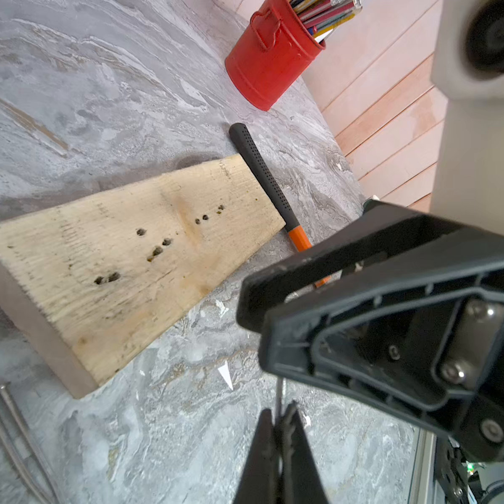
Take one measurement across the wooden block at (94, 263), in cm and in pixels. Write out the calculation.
True size: about 17.4 cm
Edge pixels: (17, 326), (223, 158)
Size in the image = sqrt((223 - 17)^2 + (326 - 158)^2) = 266 px
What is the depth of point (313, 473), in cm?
6.6
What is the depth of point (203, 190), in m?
0.215
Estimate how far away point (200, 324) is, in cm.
21.3
